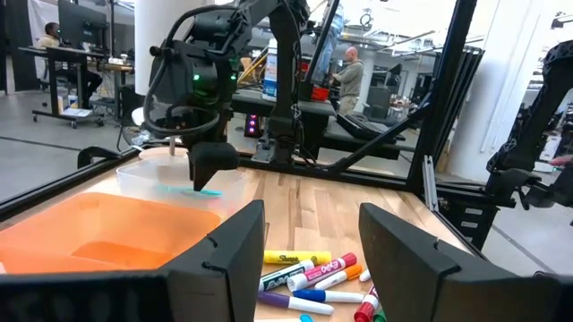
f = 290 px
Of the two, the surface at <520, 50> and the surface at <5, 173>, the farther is the surface at <520, 50>.
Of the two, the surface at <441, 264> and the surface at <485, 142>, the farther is the surface at <485, 142>.
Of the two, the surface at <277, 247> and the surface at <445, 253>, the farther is the surface at <277, 247>.
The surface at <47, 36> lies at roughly 11.2 feet from the camera.
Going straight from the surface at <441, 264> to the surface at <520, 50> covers 13.0 feet.
